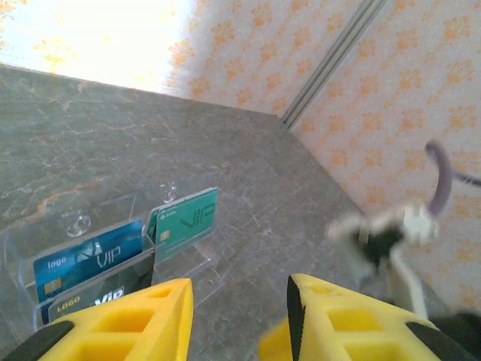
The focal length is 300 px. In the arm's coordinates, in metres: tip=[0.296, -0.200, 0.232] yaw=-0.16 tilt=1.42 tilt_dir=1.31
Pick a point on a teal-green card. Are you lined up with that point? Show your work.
Teal-green card: pixel (184, 224)
Going straight down, the gripper lands: below the picture
Gap right in the picture ≈ 0.016 m
Gap up in the picture ≈ 0.163 m
Picture right, in the arm's axes = (cos(yaw), sin(yaw)) = (cos(-0.16), sin(-0.16)) = (0.987, -0.159)
Picture up, in the arm's axes = (-sin(yaw), cos(yaw)) = (0.159, 0.987)
Move = gap right × picture right + gap up × picture up = 0.016 × (0.987, -0.159) + 0.163 × (0.159, 0.987) = (0.042, 0.158) m
New position = tip + move = (0.296, -0.200) + (0.042, 0.158) = (0.338, -0.042) m
Length of the move = √(0.042² + 0.158²) = 0.163 m
Lined up (within 0.02 m)? 0.163 ≥ 0.02, so no
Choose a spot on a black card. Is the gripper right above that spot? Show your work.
Black card: pixel (101, 295)
Going straight down, the gripper lands: below the picture
Gap right in the picture ≈ -0.031 m
Gap up in the picture ≈ 0.074 m
Picture right, in the arm's axes = (cos(yaw), sin(yaw)) = (cos(-0.16), sin(-0.16)) = (0.987, -0.159)
Picture up, in the arm's axes = (-sin(yaw), cos(yaw)) = (0.159, 0.987)
Move = gap right × picture right + gap up × picture up = -0.031 × (0.987, -0.159) + 0.074 × (0.159, 0.987) = (-0.019, 0.078) m
New position = tip + move = (0.296, -0.200) + (-0.019, 0.078) = (0.277, -0.122) m
Length of the move = √((-0.019)² + 0.078²) = 0.080 m
Lined up (within 0.02 m)? 0.080 ≥ 0.02, so no
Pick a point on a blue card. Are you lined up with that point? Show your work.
Blue card: pixel (89, 259)
Going straight down, the gripper lands: below the picture
Gap right in the picture ≈ -0.051 m
Gap up in the picture ≈ 0.087 m
Picture right, in the arm's axes = (cos(yaw), sin(yaw)) = (cos(-0.16), sin(-0.16)) = (0.987, -0.159)
Picture up, in the arm's axes = (-sin(yaw), cos(yaw)) = (0.159, 0.987)
Move = gap right × picture right + gap up × picture up = -0.051 × (0.987, -0.159) + 0.087 × (0.159, 0.987) = (-0.037, 0.094) m
New position = tip + move = (0.296, -0.200) + (-0.037, 0.094) = (0.259, -0.106) m
Length of the move = √((-0.037)² + 0.094²) = 0.101 m
Lined up (within 0.02 m)? 0.101 ≥ 0.02, so no
